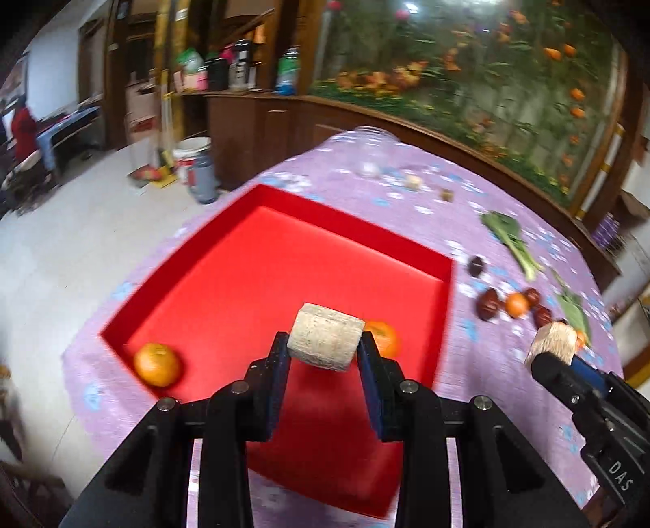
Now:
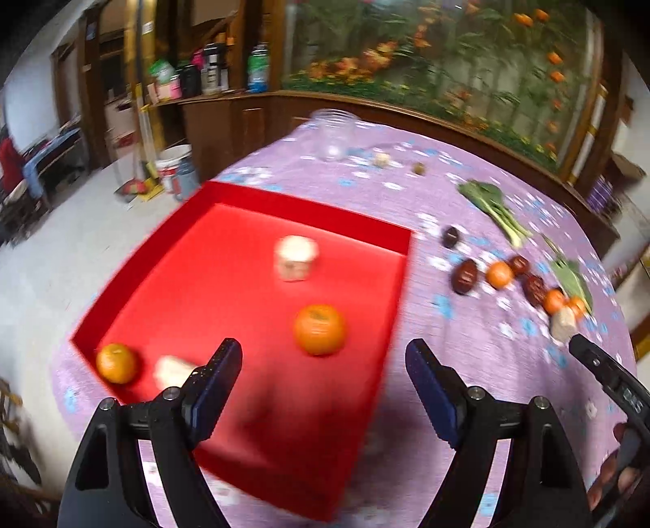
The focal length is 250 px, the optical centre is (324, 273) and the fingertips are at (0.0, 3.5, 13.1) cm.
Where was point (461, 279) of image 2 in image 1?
[486, 307]
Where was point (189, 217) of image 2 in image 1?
[234, 216]
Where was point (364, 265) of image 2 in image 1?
[404, 285]
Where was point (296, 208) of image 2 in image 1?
[340, 221]
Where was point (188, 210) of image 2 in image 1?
[233, 210]
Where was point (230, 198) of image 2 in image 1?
[274, 203]
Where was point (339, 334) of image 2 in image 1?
[393, 350]
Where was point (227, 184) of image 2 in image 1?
[272, 188]
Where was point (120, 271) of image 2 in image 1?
[161, 266]
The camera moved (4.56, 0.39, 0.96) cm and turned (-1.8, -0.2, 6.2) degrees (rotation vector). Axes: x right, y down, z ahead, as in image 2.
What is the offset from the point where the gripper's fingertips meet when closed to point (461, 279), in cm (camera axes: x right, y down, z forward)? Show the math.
Same point in image 1: (486, 307)
Lens distortion: too large to triangulate
Estimated depth ≈ 22.6 cm
Right of the camera ≈ 13.9 cm
Down from the camera ≈ 0.6 cm
Offset = (right, down, depth) − fingertips = (13.9, 0.6, 22.6) − (0.0, 3.5, 13.1) = (13.9, -2.9, 9.5) cm
Between the fingers? no
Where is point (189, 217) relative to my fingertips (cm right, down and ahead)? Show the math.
Same point in image 1: (234, 216)
Lens distortion: too large to triangulate
Estimated depth ≈ 24.3 cm
Right of the camera ≈ -15.0 cm
Down from the camera ≈ -6.2 cm
Offset = (right, down, depth) − fingertips = (-15.0, -6.2, 24.3) − (0.0, 3.5, 13.1) = (-15.0, -9.7, 11.2) cm
Between the fingers? no
